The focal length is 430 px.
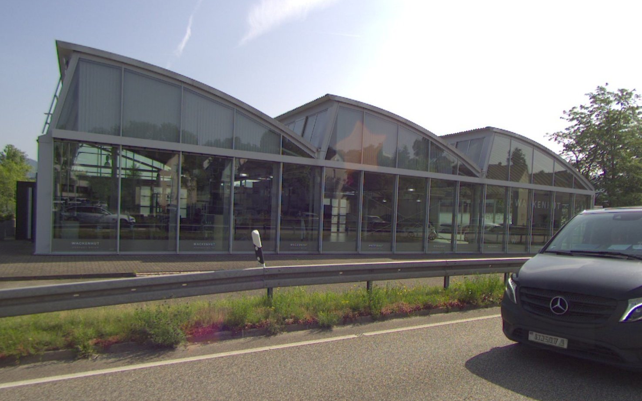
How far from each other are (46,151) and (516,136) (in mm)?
22945

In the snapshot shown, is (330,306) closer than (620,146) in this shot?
Yes

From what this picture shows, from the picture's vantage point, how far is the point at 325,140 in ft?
60.7

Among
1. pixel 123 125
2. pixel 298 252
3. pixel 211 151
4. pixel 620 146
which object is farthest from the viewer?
pixel 620 146

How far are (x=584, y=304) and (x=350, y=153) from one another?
14.5m

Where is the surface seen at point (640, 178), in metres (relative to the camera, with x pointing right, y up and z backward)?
(36.82, 2.39, -51.37)

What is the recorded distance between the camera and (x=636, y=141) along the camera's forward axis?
51.5m

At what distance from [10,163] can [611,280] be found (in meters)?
84.6

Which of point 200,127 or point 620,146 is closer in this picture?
point 200,127

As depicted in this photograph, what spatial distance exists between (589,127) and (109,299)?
5546 centimetres

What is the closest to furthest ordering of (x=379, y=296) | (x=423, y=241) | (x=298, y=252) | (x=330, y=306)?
(x=330, y=306) < (x=379, y=296) < (x=298, y=252) < (x=423, y=241)

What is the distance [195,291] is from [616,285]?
5330 millimetres

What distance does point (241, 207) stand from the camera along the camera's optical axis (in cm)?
2862

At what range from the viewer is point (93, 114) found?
1418 centimetres

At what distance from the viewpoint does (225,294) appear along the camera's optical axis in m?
5.72

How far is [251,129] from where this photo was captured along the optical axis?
1699cm

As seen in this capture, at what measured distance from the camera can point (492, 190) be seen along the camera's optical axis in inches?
1355

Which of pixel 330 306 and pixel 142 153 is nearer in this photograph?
pixel 330 306

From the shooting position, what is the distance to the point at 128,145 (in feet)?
47.4

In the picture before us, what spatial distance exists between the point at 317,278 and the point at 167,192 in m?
10.1

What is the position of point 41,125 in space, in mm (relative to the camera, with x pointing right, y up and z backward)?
(-9105, 2338, -13690)

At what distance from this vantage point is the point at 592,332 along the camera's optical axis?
209 inches

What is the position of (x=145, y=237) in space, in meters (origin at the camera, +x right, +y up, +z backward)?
(-6.25, -1.27, -14.95)
